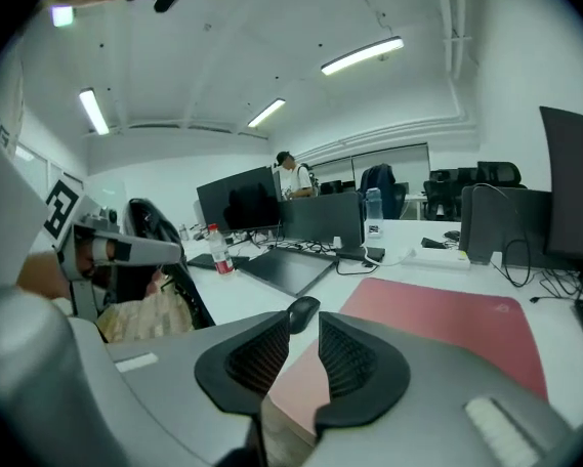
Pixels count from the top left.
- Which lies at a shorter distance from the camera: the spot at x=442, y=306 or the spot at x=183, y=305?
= spot at x=442, y=306
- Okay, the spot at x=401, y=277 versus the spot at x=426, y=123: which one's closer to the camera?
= spot at x=401, y=277
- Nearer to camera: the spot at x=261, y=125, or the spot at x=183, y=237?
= spot at x=183, y=237
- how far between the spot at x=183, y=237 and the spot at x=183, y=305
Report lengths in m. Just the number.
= 0.88
